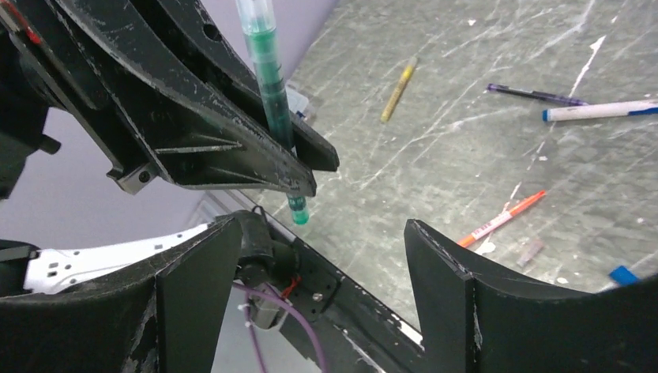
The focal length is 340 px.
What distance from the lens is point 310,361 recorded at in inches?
18.46

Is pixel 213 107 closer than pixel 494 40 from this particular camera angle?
Yes

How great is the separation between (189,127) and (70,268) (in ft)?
1.06

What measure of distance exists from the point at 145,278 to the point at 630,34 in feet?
1.81

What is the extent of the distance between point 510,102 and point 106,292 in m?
0.49

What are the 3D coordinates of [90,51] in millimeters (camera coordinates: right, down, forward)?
(-92, -52, 132)

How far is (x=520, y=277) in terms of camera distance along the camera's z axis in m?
0.08

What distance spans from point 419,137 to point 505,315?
0.47 m

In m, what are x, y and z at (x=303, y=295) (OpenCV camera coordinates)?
(-0.037, 0.160, 0.508)

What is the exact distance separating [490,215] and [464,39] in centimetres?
28.7

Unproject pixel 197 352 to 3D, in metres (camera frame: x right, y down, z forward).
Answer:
(-0.040, 0.051, 0.106)

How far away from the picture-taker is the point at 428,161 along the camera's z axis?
1.588 feet

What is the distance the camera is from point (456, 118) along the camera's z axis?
19.02 inches

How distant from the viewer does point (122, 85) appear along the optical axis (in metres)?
0.14

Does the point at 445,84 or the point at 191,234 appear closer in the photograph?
the point at 191,234

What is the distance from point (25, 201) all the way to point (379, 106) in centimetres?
56.8

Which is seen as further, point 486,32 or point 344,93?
point 344,93

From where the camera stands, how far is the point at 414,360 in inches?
15.73

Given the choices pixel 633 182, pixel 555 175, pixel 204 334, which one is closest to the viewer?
pixel 204 334

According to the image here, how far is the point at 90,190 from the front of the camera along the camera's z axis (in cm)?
58.1

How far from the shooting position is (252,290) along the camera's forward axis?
19.12 inches

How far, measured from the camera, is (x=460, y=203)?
43.8cm

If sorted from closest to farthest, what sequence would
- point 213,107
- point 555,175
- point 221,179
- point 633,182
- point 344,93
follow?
point 213,107 < point 221,179 < point 633,182 < point 555,175 < point 344,93
